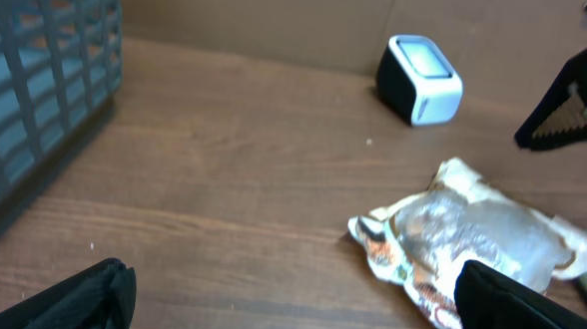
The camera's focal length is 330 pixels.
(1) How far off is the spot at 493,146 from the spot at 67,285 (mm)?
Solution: Approximately 526 mm.
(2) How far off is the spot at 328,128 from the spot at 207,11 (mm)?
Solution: Approximately 301 mm.
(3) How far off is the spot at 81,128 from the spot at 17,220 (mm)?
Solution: Approximately 94 mm.
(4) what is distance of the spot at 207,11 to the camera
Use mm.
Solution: Around 534 mm.
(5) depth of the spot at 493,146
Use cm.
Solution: Maybe 47.0 cm.
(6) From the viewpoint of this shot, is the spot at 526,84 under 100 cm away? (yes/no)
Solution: Yes.
